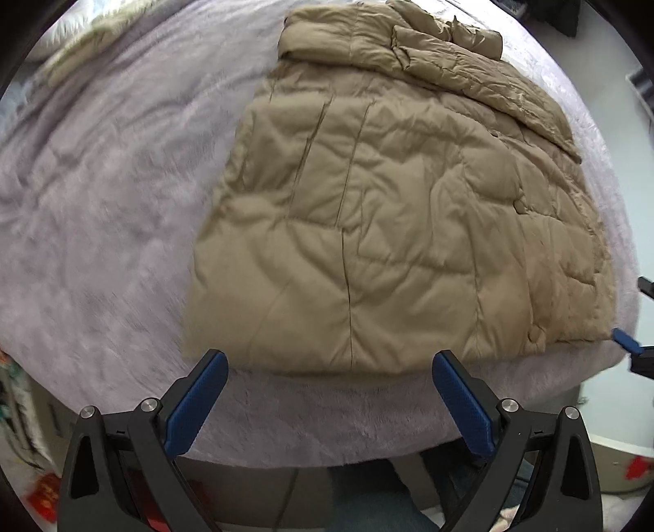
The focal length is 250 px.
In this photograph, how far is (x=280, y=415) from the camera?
0.589 feet

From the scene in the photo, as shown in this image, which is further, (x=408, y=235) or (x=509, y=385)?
(x=509, y=385)

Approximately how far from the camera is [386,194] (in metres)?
0.18

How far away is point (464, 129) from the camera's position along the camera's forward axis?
7.57 inches

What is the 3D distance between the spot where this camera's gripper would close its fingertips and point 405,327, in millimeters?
55

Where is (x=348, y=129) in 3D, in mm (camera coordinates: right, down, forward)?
(16, -129, 191)

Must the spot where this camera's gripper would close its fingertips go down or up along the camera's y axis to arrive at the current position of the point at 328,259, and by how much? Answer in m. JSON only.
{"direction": "up", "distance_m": 0.048}

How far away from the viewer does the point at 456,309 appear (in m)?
0.16

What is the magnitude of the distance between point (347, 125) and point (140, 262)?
0.734 feet

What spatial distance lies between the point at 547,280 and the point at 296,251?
22.4 centimetres

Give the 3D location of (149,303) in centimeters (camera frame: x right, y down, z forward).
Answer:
(-15.9, 2.1, 18.1)

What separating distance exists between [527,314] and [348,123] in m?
0.22

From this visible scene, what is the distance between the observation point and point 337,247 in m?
0.17

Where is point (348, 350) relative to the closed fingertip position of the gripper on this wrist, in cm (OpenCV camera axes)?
(1.1, 0.8, 1.9)

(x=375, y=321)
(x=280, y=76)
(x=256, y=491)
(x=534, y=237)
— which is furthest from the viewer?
(x=256, y=491)

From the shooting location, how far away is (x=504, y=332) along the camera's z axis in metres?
0.16

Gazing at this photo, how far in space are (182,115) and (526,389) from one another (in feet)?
1.66

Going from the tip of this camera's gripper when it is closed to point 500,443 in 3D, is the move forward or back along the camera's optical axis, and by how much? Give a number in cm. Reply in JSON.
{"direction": "back", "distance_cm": 8.3}

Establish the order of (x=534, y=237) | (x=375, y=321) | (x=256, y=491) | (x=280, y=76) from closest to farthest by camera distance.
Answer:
1. (x=375, y=321)
2. (x=534, y=237)
3. (x=280, y=76)
4. (x=256, y=491)

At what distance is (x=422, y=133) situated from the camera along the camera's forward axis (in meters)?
0.19

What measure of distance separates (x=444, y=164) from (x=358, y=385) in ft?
0.66

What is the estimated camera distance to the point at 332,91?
20.6cm

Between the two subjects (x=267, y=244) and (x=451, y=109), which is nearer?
(x=267, y=244)

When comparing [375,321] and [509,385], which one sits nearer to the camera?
[375,321]

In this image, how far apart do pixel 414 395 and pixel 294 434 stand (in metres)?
0.11

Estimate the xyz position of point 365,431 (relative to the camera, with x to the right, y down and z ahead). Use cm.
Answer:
(3.0, 12.8, 18.5)

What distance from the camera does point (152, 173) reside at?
19.8 cm
